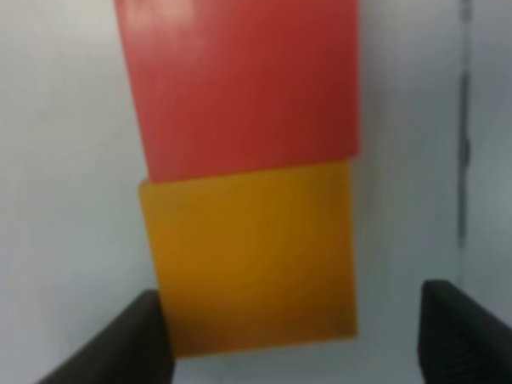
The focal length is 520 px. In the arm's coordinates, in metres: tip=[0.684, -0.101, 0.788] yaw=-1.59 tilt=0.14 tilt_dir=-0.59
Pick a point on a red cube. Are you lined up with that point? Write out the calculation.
Red cube: pixel (238, 70)
Spot straight below the gripper: (284, 309)
Gap right in the image ≈ -0.011 m
Gap up in the image ≈ 0.056 m
Image right, in the arm's axes = (cos(yaw), sin(yaw)) = (cos(-1.59), sin(-1.59)) = (-0.019, -1.000)
Image up, in the arm's axes = (-sin(yaw), cos(yaw)) = (1.000, -0.019)
Move = gap right × image right + gap up × image up = -0.011 × (-0.019, -1.000) + 0.056 × (1.000, -0.019) = (0.056, 0.010) m
New position = tip + move = (0.684, -0.101) + (0.056, 0.010) = (0.740, -0.091) m
Distance to move = √(0.056² + 0.010²) = 0.057 m
Lined up (within 0.02 m)? 0.057 ≥ 0.02, so no
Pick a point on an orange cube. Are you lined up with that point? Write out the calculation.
Orange cube: pixel (255, 256)
Spot straight below the gripper: (284, 309)
Gap right in the image ≈ -0.008 m
Gap up in the image ≈ 0.021 m
Image right, in the arm's axes = (cos(yaw), sin(yaw)) = (cos(-1.59), sin(-1.59)) = (-0.019, -1.000)
Image up, in the arm's axes = (-sin(yaw), cos(yaw)) = (1.000, -0.019)
Move = gap right × image right + gap up × image up = -0.008 × (-0.019, -1.000) + 0.021 × (1.000, -0.019) = (0.021, 0.008) m
New position = tip + move = (0.684, -0.101) + (0.021, 0.008) = (0.705, -0.093) m
Distance to move = √(0.021² + 0.008²) = 0.022 m
Lined up (within 0.02 m)? 0.022 ≥ 0.02, so no
